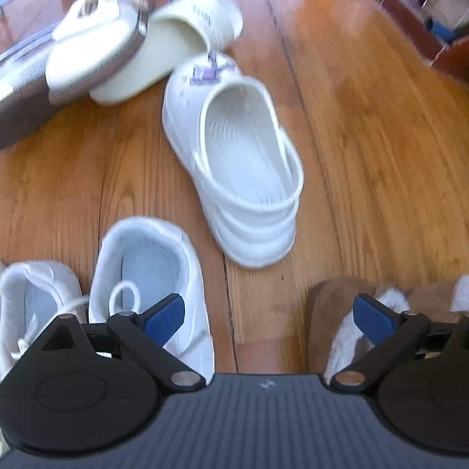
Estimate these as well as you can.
Operator: Tell me how far it is between the cream slide @ (173, 48) and the purple charm @ (207, 73). (Unit: cm) Just the number.
Robot: 9.1
Operator: The purple charm or the white-soled shoe: which one is farther away from the camera?
Robot: purple charm
Operator: Width of the white clog please. (Unit: cm) Just the number.
Robot: 10.0
Operator: Camera-to-white clog range? (Unit: cm) Just the number.
Robot: 26.1
